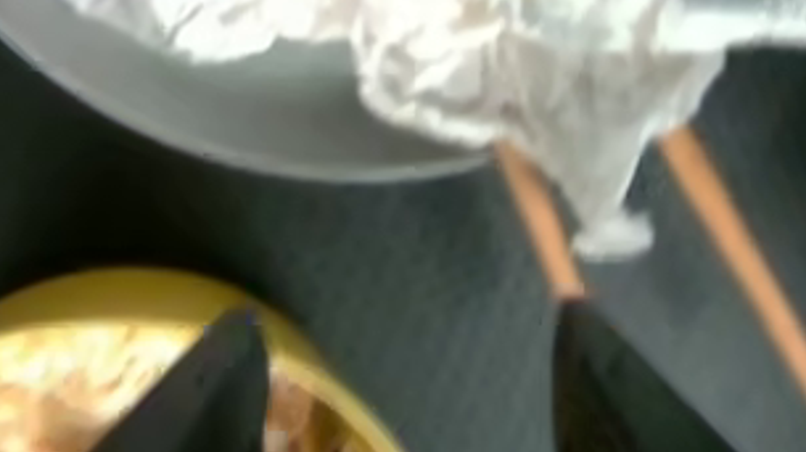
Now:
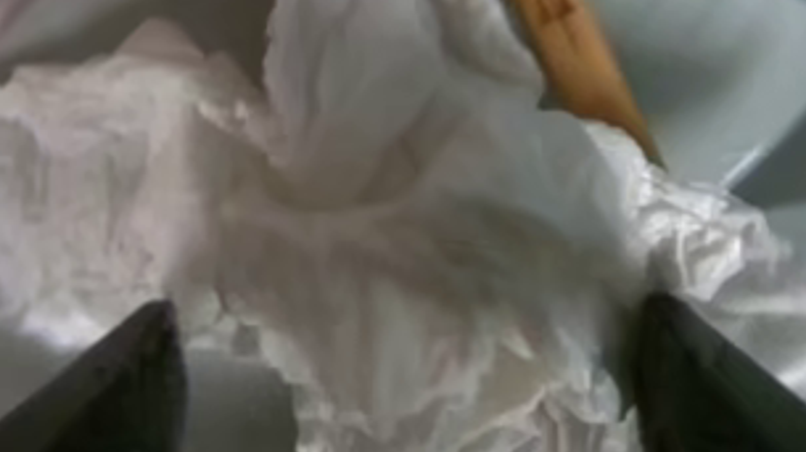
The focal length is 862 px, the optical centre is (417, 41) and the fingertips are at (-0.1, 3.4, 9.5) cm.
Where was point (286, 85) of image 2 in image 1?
out of view
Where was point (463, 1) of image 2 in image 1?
out of view
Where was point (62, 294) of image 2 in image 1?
[202, 13]
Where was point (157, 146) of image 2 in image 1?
out of view
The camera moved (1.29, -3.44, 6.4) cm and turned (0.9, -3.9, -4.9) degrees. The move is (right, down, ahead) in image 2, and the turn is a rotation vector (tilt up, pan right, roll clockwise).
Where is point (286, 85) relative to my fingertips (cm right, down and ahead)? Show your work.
Match in image 1: out of view, so can't triangulate
Depth by eye ≈ 8.9 cm
Right of the camera = (x − centre x) × depth / focal length = (286 − 417) × 8.9 / 862 = -1.4 cm
Down from the camera = (y − centre y) × depth / focal length = (85 − 41) × 8.9 / 862 = 0.5 cm
Offset = (right, down, depth) − fingertips = (-1.4, 0.5, 8.9) − (-0.1, 3.4, 9.5) = (-1.3, -2.9, -0.6) cm
Is that point where the fingertips would close? no
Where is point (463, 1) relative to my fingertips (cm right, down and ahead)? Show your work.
Match in image 1: out of view, so can't triangulate
Depth by eye ≈ 9.0 cm
Right of the camera = (x − centre x) × depth / focal length = (463 − 417) × 9.0 / 862 = 0.5 cm
Down from the camera = (y − centre y) × depth / focal length = (1 − 41) × 9.0 / 862 = -0.4 cm
Offset = (right, down, depth) − fingertips = (0.5, -0.4, 9.0) − (-0.1, 3.4, 9.5) = (0.6, -3.8, -0.5) cm
Is that point where the fingertips would close? no
